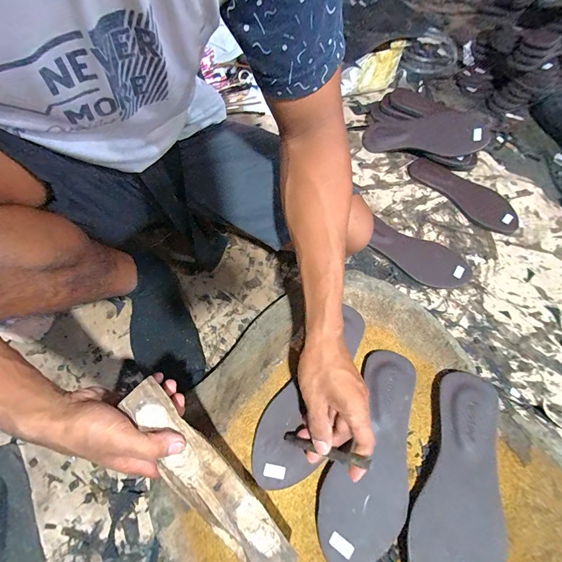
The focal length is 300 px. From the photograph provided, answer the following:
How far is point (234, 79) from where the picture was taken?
31.71 inches

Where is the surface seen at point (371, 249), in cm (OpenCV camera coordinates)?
(17.4, -6.0, 56.9)

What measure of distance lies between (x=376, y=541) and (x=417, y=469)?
93mm

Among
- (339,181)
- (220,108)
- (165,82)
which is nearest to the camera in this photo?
(165,82)

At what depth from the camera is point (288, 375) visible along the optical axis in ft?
1.312

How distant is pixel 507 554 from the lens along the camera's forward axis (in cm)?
31.1

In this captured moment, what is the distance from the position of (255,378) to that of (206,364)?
0.120 meters

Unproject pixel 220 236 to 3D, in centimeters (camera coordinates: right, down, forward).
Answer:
(-11.9, -8.7, 57.9)

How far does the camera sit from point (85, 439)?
10.53 inches

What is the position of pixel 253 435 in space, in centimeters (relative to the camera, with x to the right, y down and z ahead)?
(-3.4, 19.2, 36.8)

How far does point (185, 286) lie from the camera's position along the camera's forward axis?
532 mm

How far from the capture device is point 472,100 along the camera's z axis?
2.626 feet

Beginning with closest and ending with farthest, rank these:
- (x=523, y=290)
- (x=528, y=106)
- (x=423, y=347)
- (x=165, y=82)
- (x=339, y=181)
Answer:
(x=165, y=82), (x=339, y=181), (x=423, y=347), (x=523, y=290), (x=528, y=106)

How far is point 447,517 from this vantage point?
1.057ft

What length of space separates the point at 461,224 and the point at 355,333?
0.378 metres

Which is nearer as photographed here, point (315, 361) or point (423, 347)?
point (315, 361)

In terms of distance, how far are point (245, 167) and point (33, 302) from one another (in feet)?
1.018

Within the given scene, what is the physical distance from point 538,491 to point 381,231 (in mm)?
421

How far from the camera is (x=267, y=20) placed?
0.219m

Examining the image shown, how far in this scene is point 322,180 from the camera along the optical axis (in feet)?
1.028

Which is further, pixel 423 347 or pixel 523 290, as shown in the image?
pixel 523 290

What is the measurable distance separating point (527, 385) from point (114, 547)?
0.630 metres

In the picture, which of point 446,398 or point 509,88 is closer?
point 446,398
